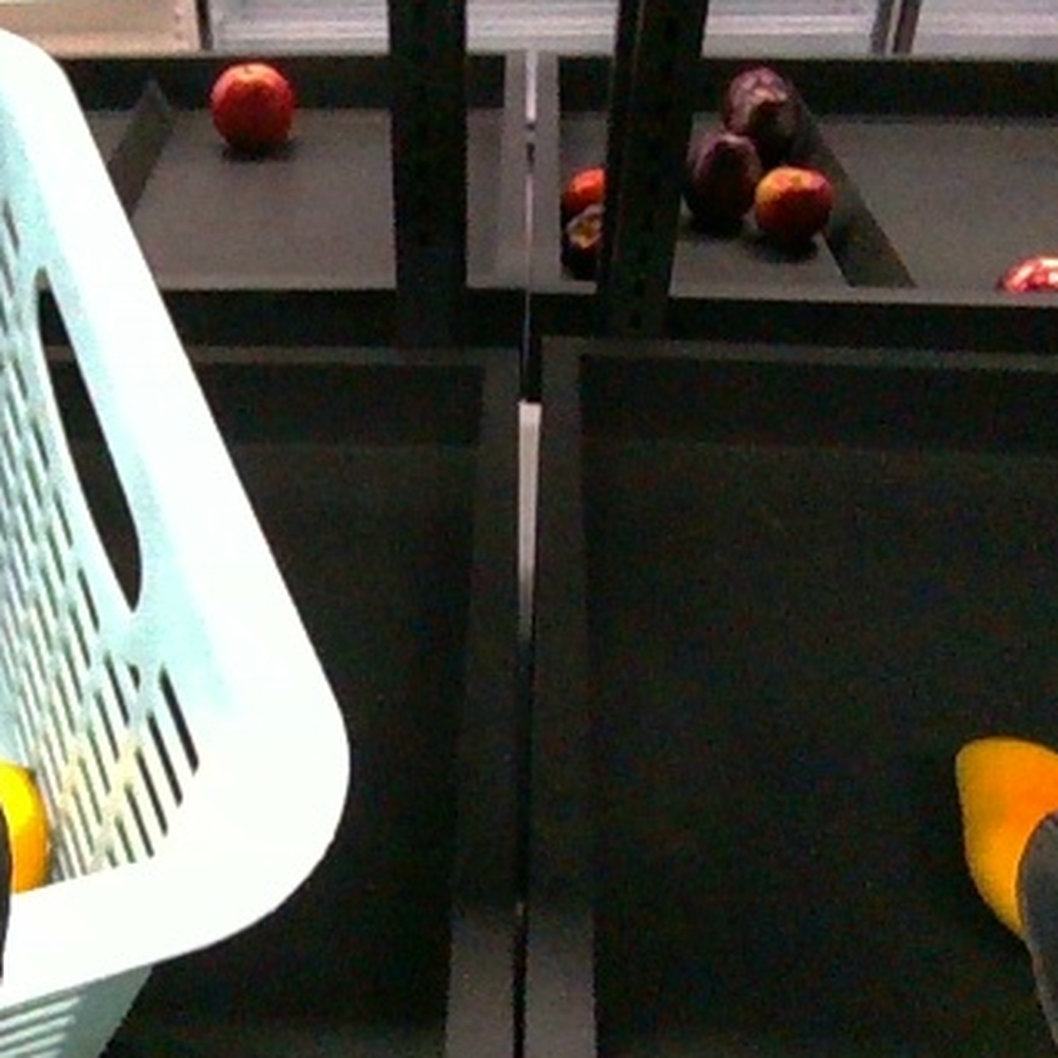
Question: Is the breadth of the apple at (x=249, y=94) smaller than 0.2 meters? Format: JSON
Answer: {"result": true}

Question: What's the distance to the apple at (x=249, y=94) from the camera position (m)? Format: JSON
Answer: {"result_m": 1.40}

